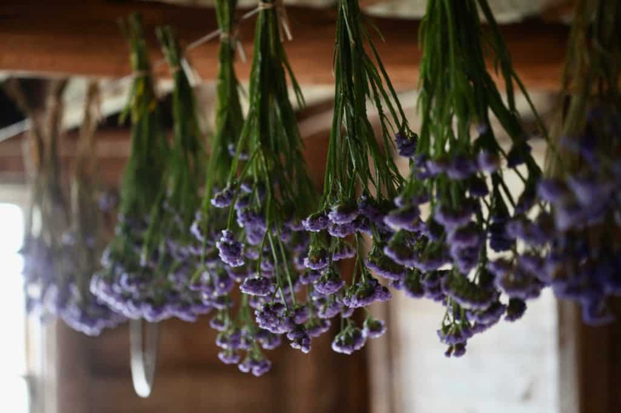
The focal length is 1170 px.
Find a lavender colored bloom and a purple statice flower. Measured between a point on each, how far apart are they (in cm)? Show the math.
Lavender colored bloom: pixel (230, 249), depth ≈ 120.0 cm
Purple statice flower: pixel (384, 266), depth ≈ 110.1 cm
Offset in the image plane ≈ 15.3 cm
Depth offset = 120.0 - 110.1 = 9.9 cm
Distance = sqrt(offset in the image plane^2 + depth offset^2) = sqrt(15.3^2 + 9.9^2) = 18.2 cm
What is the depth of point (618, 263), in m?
0.946
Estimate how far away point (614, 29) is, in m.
0.983
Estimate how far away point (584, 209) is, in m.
0.927
